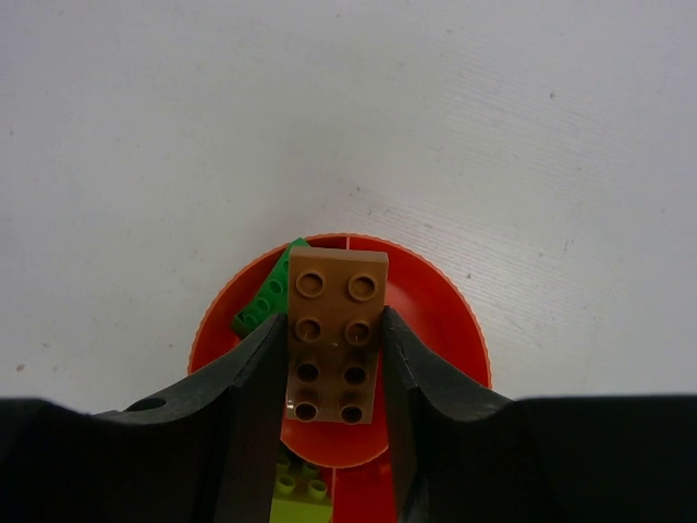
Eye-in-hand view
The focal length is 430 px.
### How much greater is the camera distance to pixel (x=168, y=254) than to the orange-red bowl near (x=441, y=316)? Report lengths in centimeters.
7.6 cm

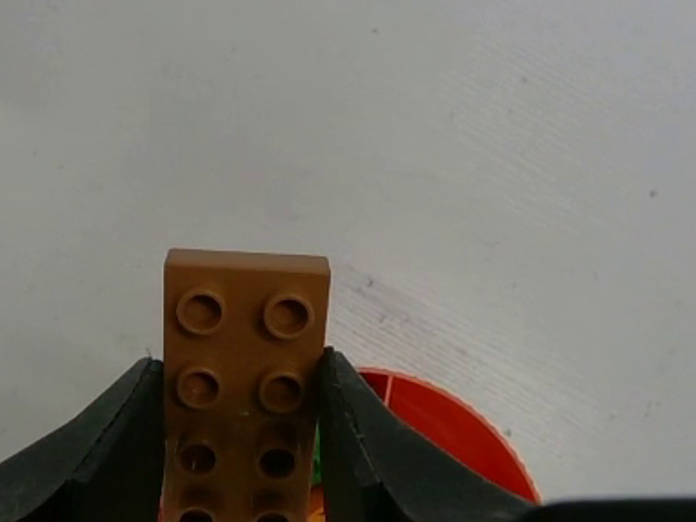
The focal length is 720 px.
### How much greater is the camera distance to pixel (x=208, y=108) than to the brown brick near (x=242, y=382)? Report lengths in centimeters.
23.3 cm

